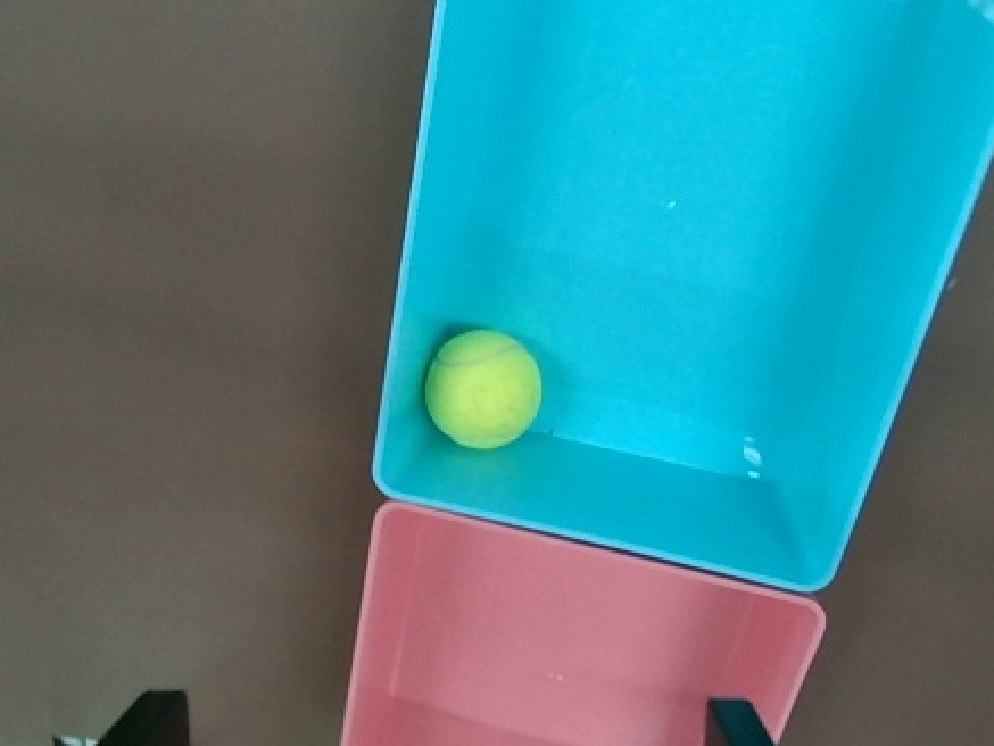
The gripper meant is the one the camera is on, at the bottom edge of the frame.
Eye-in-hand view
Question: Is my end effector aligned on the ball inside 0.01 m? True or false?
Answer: false

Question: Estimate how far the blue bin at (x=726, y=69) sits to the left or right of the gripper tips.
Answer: right 0.126 m

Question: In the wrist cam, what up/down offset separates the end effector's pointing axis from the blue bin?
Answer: up 0.196 m

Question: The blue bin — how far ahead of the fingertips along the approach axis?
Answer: approx. 0.320 m

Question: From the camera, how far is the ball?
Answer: approx. 0.483 m

